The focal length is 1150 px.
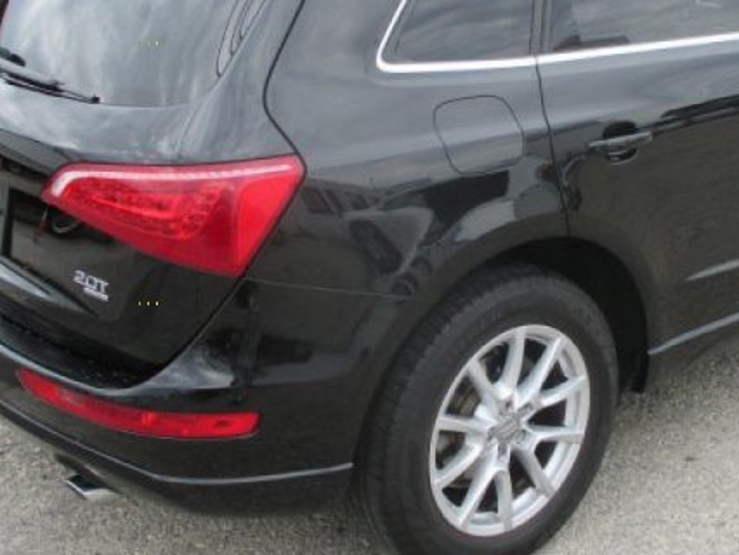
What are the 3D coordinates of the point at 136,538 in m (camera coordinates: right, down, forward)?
(-0.62, 0.70, 3.21)

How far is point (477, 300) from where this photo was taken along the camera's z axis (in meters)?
2.66

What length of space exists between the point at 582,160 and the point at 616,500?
1.05 m

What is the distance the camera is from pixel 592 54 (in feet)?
9.44

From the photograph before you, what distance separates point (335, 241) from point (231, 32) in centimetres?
51

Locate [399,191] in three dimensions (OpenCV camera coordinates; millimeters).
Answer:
(66, -186, 2488)

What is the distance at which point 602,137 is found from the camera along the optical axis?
280 centimetres

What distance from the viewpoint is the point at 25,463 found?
356 cm

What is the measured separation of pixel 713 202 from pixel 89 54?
1.66 m

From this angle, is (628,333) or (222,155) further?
(628,333)

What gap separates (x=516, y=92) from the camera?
2.70m

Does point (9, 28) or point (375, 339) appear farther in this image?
point (9, 28)

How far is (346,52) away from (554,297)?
31.0 inches

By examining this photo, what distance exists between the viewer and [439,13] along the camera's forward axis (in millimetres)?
2688

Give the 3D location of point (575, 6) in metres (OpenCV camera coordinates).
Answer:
(0.53, -0.70, 2.91)

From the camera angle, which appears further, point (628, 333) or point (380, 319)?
point (628, 333)

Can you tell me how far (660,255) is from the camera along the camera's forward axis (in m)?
3.00

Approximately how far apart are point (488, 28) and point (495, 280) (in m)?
0.61

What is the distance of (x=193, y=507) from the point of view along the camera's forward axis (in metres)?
2.60

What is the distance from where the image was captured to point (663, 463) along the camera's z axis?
3.39 meters

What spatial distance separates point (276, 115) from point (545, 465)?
47.6 inches
